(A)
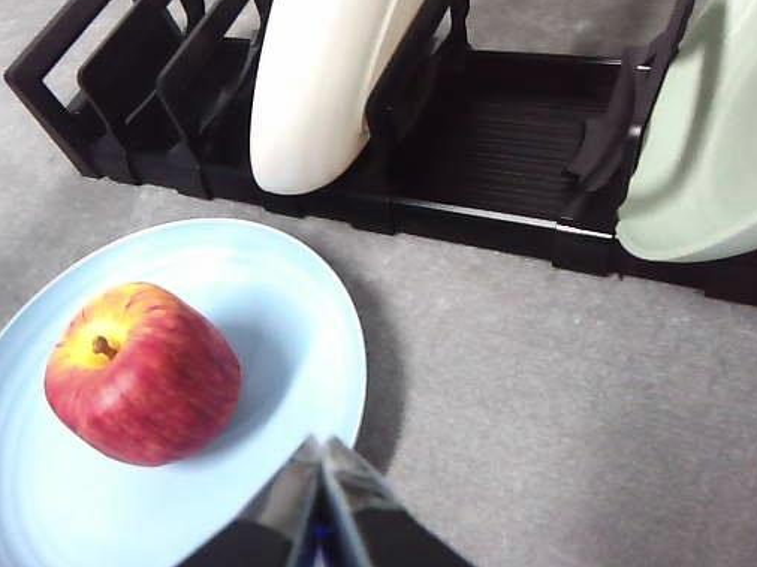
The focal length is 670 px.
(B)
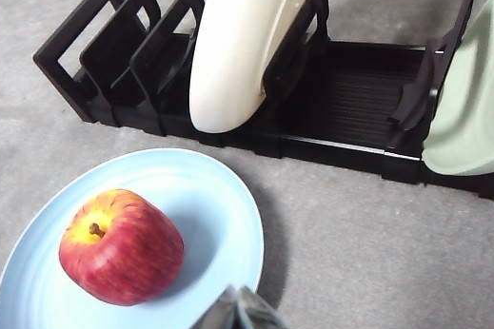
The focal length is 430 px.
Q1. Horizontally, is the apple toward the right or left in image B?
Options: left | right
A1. left

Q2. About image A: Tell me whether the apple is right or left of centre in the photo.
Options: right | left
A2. left

